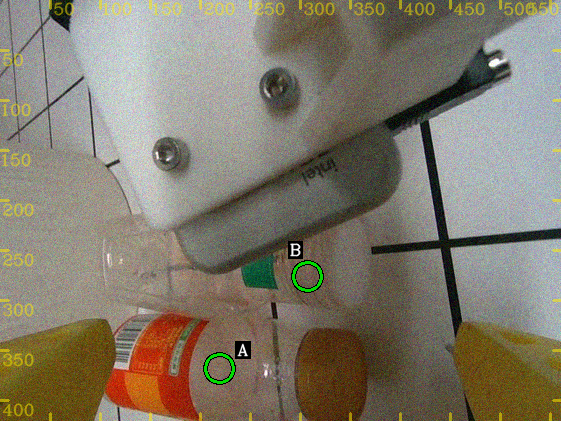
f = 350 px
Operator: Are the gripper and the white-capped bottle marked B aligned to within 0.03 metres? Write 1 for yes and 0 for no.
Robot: 1
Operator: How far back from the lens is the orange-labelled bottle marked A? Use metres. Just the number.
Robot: 0.170
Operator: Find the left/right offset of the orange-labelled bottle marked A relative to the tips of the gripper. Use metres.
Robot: 0.031 to the left
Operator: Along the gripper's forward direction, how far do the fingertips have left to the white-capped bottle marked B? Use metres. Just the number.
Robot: 0.045
